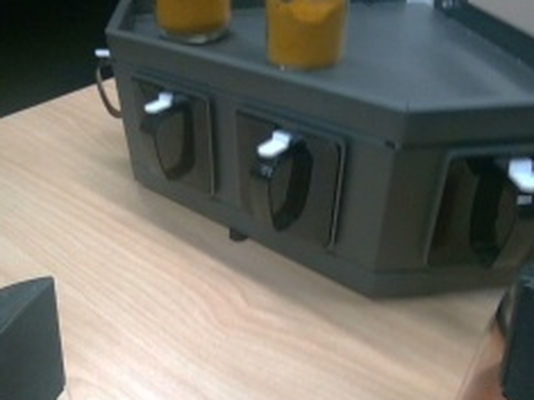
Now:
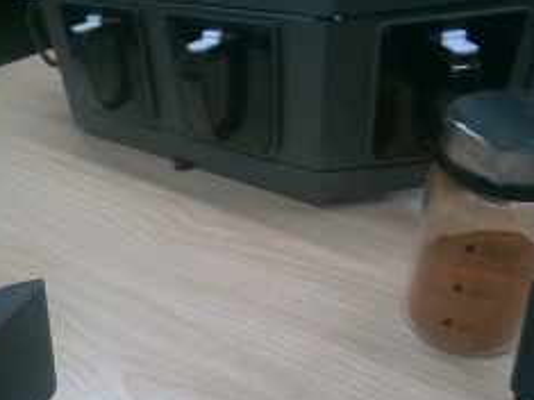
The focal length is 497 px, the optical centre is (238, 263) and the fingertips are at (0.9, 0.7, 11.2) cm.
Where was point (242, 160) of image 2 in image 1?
[298, 244]
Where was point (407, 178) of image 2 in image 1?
[460, 281]
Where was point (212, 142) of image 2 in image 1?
[271, 229]
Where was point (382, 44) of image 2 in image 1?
[449, 171]
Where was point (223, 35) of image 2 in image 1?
[293, 139]
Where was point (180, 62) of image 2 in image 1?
[246, 152]
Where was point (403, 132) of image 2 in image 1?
[460, 243]
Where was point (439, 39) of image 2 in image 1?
[506, 169]
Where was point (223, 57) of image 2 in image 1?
[290, 158]
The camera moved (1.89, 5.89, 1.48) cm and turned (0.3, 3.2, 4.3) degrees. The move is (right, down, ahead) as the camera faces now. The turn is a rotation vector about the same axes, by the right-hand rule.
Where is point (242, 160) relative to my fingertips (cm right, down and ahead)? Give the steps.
Same point in image 1: (298, 244)
Lens distortion: small
With the camera's turn undone = (298, 244) rotated by (-0.3, -3.2, -4.3) degrees = (269, 243)
Disparity in y = 243 - 160 = 83 px
Pixels from centre = 243 - 263 = -20 px
Depth = (focal length * move down - pixels from centre * move ahead) / disparity = (497 * 5.89 - (-20) * 1.48) / 83 = (2927.33 - (-29.6)) / 83 = 2956.93 / 83 = 35.6 cm
Right of the camera = (x - centre x) * depth / focal length = (242 - 238) * 35.6 / 497 = 0.3 cm
Down from the camera = (y - centre y) * depth / focal length = (160 - 263) * 35.6 / 497 = -7.4 cm
From the fingertips = (right, down, depth) - fingertips = (0.3, -7.4, 35.6) - (0.9, 0.7, 11.2) = (-0.6, -8.1, 24.4) cm
Between the fingers? no
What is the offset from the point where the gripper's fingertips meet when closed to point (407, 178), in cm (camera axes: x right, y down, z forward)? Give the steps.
Same point in image 1: (460, 281)
Lens distortion: small
With the camera's turn undone = (460, 281) rotated by (-0.3, -3.2, -4.3) degrees = (428, 268)
Disparity in y = 268 - 178 = 90 px
Pixels from centre = 268 - 263 = 5 px
Depth = (focal length * move down - pixels from centre * move ahead) / disparity = (497 * 5.89 - 5 * 1.48) / 90 = (2927.33 - 7.4) / 90 = 2919.93 / 90 = 32.4 cm
Right of the camera = (x - centre x) * depth / focal length = (407 - 238) * 32.4 / 497 = 11.0 cm
Down from the camera = (y - centre y) * depth / focal length = (178 - 263) * 32.4 / 497 = -5.5 cm
From the fingertips = (right, down, depth) - fingertips = (11.0, -5.5, 32.4) - (0.9, 0.7, 11.2) = (10.1, -6.2, 21.2) cm
Between the fingers? no
